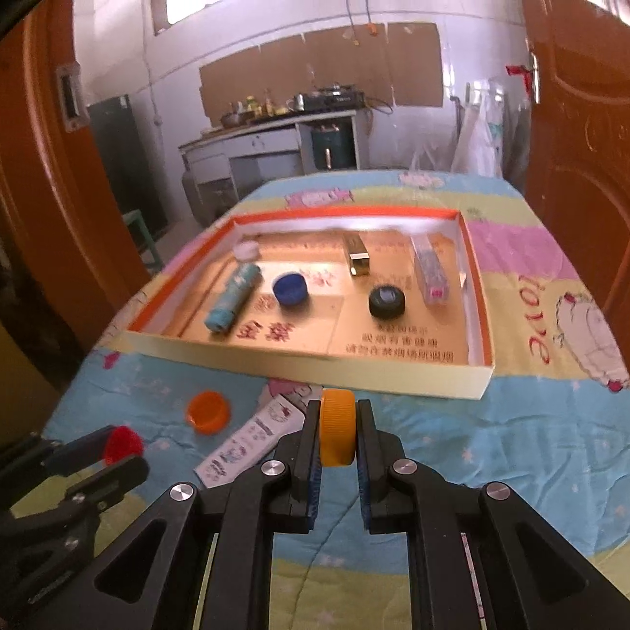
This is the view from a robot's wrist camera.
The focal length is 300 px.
If pixel rows were numbered from the bottom of the photo upward, which of the blue cap located at (x=289, y=287) or the yellow-orange cap located at (x=337, y=403) would sit on a lower-numbered row?
A. the yellow-orange cap
B. the blue cap
-> A.
If the true camera distance of the blue cap located at (x=289, y=287) were mistakenly recorded as the distance of the yellow-orange cap located at (x=337, y=403), would the recorded value for the yellow-orange cap located at (x=337, y=403) be too high or too low?
A. too low
B. too high
-> B.
Spin the picture a full turn in its own plane. Which side of the orange cap located at (x=208, y=412) is the yellow-orange cap located at (x=337, y=403) on then, right or left?
A. left
B. right
-> B.
In the image, which direction should the orange cap located at (x=208, y=412) be nudged to increase its distance from the yellow-orange cap located at (x=337, y=403), right or left?
A. right
B. left
-> B.
